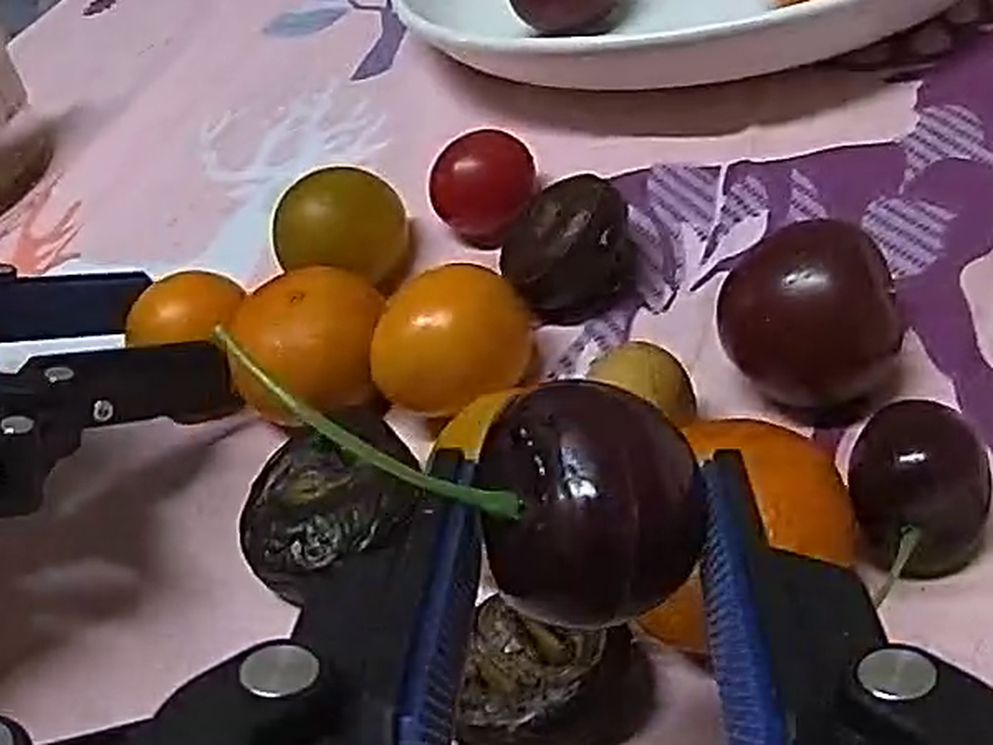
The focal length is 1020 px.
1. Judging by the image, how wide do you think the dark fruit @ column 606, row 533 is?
about 21 millimeters
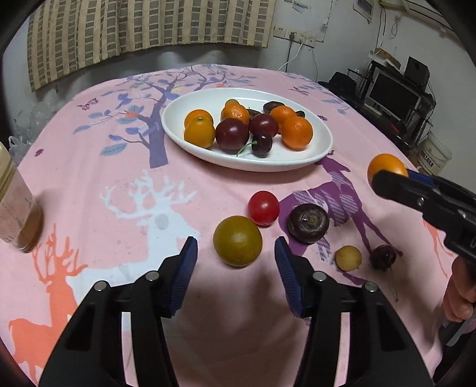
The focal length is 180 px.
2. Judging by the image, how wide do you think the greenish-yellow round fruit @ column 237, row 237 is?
about 37 millimeters
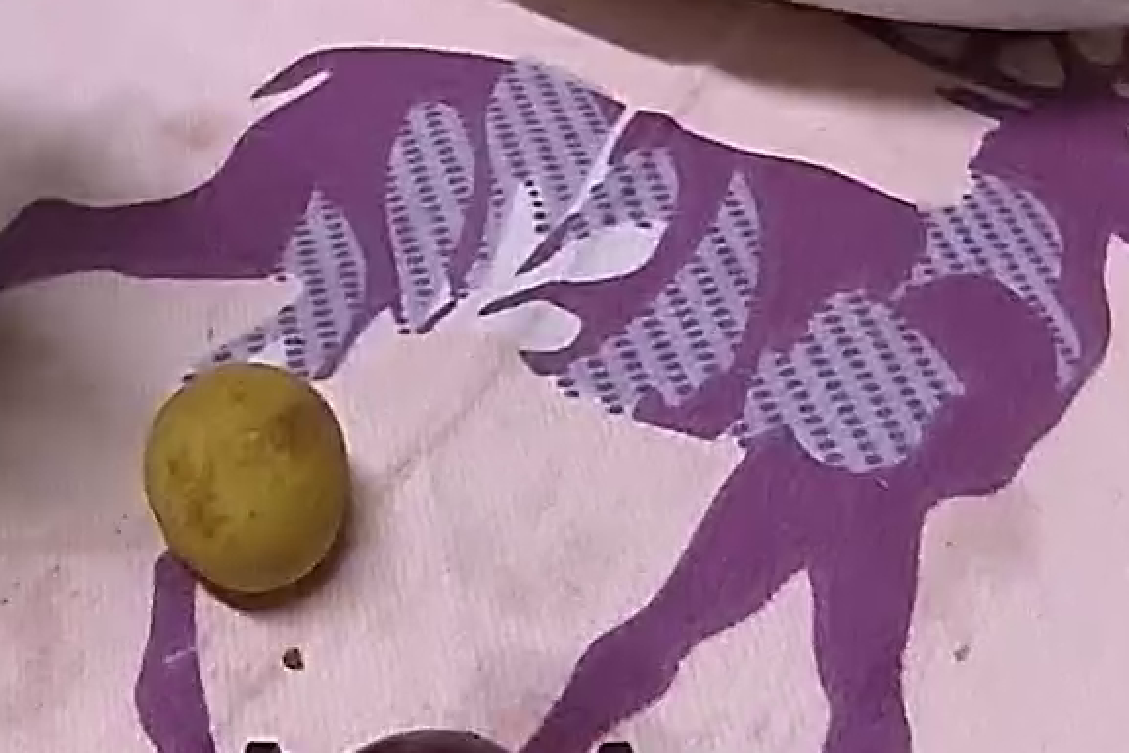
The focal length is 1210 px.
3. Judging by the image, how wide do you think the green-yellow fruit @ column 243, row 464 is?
about 23 millimeters
